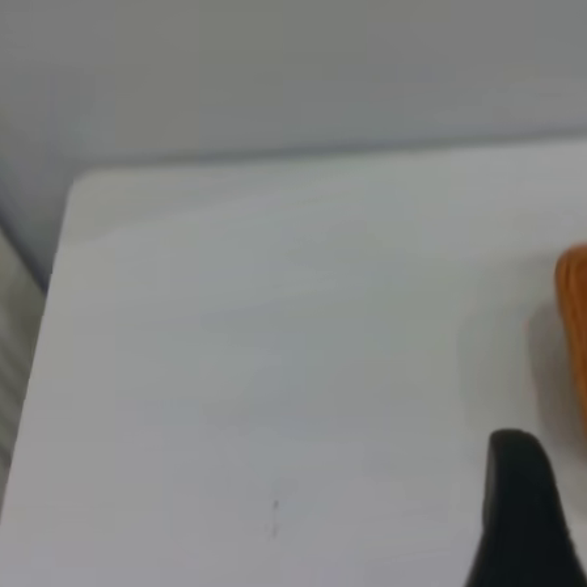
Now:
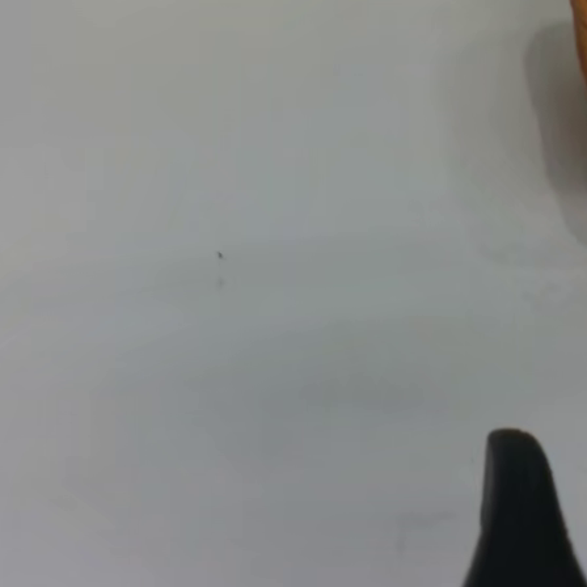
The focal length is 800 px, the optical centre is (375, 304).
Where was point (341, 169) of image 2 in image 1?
[375, 424]
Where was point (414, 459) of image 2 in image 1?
out of view
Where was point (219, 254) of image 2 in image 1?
[273, 497]
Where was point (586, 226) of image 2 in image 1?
[573, 490]
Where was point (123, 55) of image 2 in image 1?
[205, 311]
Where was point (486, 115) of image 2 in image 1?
[496, 382]
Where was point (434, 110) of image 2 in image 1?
[453, 374]
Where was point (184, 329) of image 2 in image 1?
[242, 565]
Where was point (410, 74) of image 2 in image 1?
[435, 339]
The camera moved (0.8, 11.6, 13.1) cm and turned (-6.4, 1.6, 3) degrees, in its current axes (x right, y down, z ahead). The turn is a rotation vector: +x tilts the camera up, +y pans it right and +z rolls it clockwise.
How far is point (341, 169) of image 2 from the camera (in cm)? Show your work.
In image 1: (375, 424)
Lens distortion: small
Corrected for the turn = (375, 424) rotated by (6.4, -1.6, -3) degrees = (357, 334)
Disparity in y = 334 − 169 = 165 px
Pixels from centre = 334 − 304 = 30 px
Depth = (focal length × move down − pixels from centre × move ahead) / disparity = (800 × 11.6 − 30 × 13.1) / 165 = (9280 − 393) / 165 = 8887 / 165 = 53.9 cm
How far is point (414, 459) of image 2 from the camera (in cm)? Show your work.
In image 1: out of view, so can't triangulate
Depth ≈ 44.2 cm
